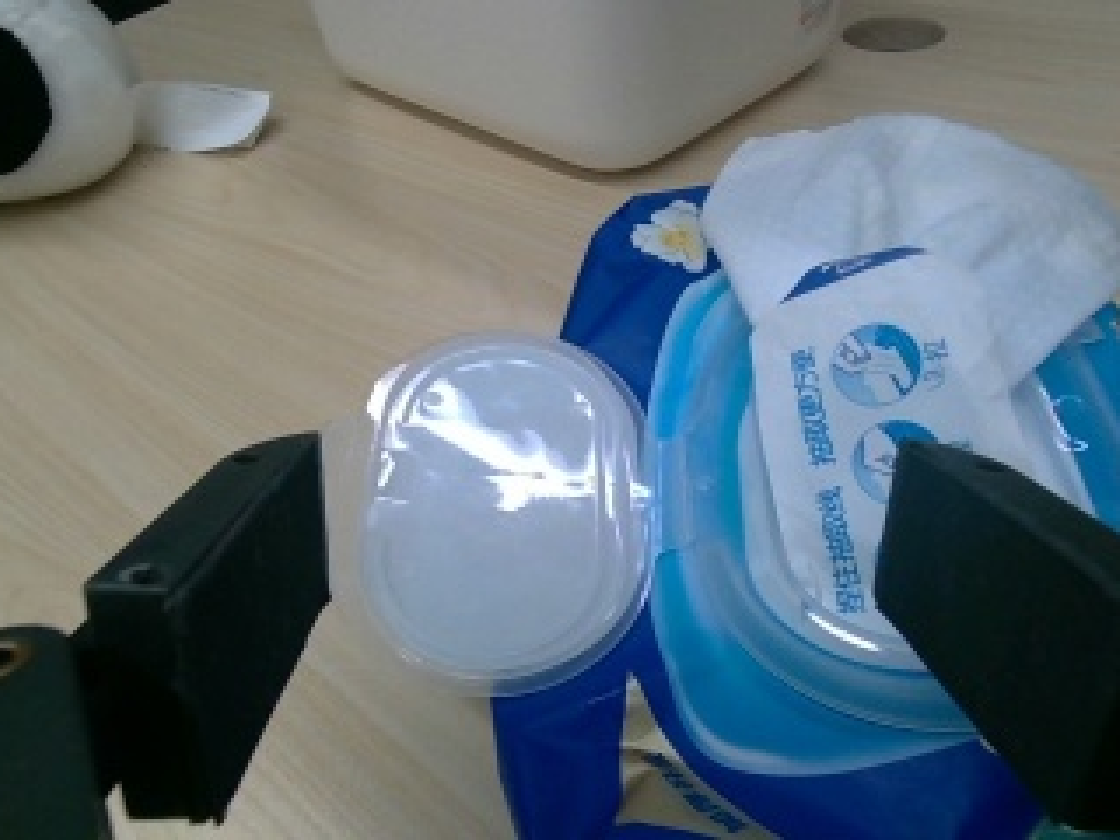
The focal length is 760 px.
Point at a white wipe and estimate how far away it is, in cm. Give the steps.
Location: (922, 211)
Opposite edges: (715, 180), (1115, 296)
Apparent size = √((1115 − 715)² + (296 − 180)²) = 416 px
Actual size ≈ 8.9 cm
Depth = focal length × actual size ÷ apparent size = 760 × 8.9 ÷ 416 = 16.3 cm
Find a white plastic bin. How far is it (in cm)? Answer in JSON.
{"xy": [575, 71], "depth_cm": 29.0}
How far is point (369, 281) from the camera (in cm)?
29.6
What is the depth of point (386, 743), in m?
0.169
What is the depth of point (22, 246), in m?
0.359
